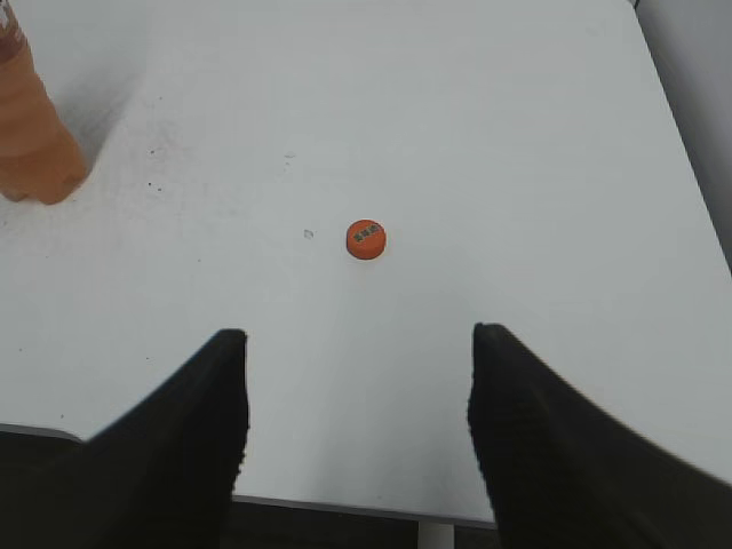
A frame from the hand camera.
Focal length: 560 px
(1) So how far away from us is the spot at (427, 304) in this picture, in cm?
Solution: About 39 cm from the camera.
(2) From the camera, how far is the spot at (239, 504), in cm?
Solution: The spot at (239, 504) sits about 32 cm away.
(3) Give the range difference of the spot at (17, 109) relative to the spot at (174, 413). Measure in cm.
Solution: 27 cm farther.
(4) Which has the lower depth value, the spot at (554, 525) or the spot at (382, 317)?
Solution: The spot at (554, 525).
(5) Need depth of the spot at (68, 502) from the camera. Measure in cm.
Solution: 6 cm or so.
